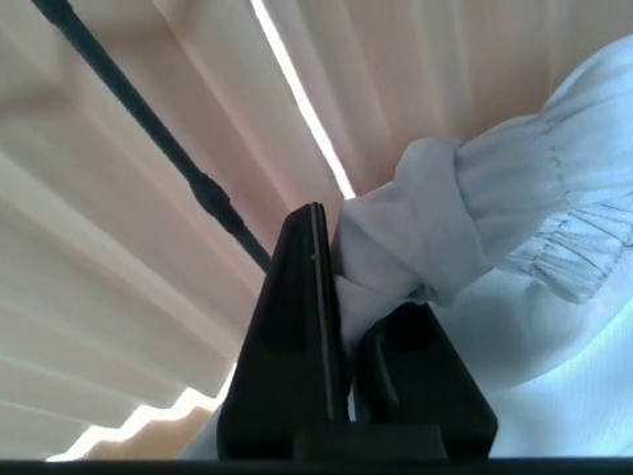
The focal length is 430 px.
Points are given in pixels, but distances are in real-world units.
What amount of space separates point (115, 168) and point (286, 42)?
1.068 feet

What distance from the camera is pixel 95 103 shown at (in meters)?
0.59

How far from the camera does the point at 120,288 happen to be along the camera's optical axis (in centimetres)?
86.0

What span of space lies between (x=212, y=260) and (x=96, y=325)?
28.5cm

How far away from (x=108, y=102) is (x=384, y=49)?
409 mm

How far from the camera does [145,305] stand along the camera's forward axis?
921 mm

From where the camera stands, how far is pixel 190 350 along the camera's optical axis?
1.10 meters

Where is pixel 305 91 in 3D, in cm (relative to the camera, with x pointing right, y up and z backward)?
(-1.7, 21.8, -63.7)

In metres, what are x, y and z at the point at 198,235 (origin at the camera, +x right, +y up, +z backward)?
(-0.227, 0.005, -0.815)

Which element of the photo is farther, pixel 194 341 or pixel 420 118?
pixel 194 341

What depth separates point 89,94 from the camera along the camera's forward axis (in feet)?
1.86

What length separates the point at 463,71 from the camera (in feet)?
2.38

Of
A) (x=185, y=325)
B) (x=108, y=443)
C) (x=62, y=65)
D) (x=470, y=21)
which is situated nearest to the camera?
(x=62, y=65)

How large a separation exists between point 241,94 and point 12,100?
0.988ft

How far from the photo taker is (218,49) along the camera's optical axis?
576mm

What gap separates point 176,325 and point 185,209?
0.38 meters

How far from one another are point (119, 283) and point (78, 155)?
317mm

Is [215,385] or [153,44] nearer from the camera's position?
[153,44]

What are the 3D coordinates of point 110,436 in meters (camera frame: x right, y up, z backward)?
(-0.646, -0.622, -1.305)

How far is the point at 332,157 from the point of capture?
0.75m

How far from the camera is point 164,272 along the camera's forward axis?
0.81 m

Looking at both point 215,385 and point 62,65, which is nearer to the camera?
point 62,65

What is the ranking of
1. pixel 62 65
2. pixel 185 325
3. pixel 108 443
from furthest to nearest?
pixel 108 443, pixel 185 325, pixel 62 65
